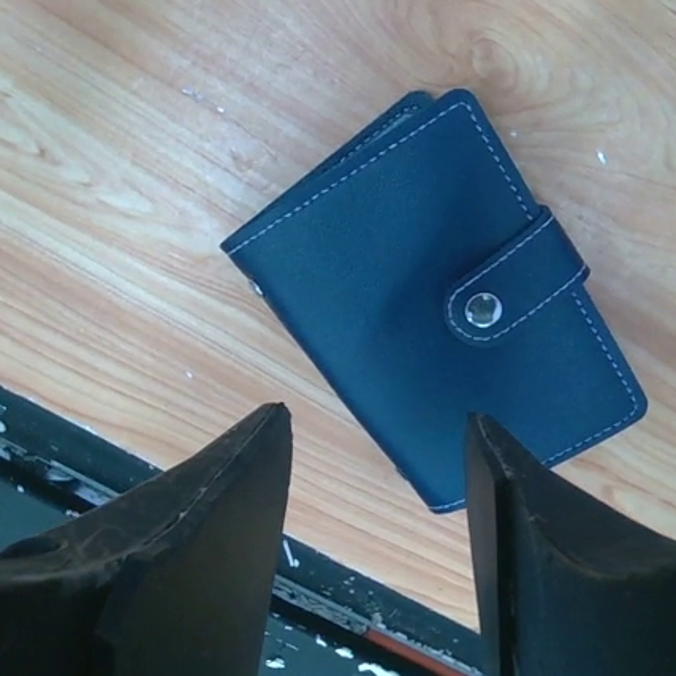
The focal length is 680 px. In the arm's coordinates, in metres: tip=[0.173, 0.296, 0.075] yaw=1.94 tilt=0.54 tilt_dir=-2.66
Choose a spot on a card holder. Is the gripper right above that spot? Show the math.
Card holder: at (415, 268)
Spot straight below the gripper: (393, 350)
Gap right in the picture ≈ 0.006 m
Gap up in the picture ≈ 0.024 m
Picture right, in the arm's axes = (cos(yaw), sin(yaw)) = (cos(1.94), sin(1.94)) = (-0.361, 0.933)
Picture up, in the arm's axes = (-sin(yaw), cos(yaw)) = (-0.933, -0.361)
Move = gap right × picture right + gap up × picture up = 0.006 × (-0.361, 0.933) + 0.024 × (-0.933, -0.361) = (-0.025, -0.003) m
New position = tip + move = (0.173, 0.296) + (-0.025, -0.003) = (0.148, 0.293) m
Distance to move = √((-0.025)² + (-0.003)²) = 0.025 m
Lined up (within 0.02 m)? 0.025 ≥ 0.02, so no
